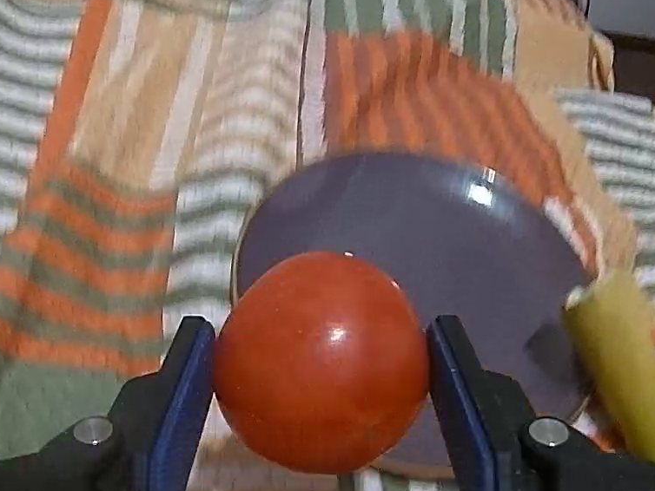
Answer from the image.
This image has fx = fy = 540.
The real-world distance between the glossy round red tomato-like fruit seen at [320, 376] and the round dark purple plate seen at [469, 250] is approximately 0.203 m.
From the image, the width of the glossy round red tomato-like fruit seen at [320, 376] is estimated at 0.045 m.
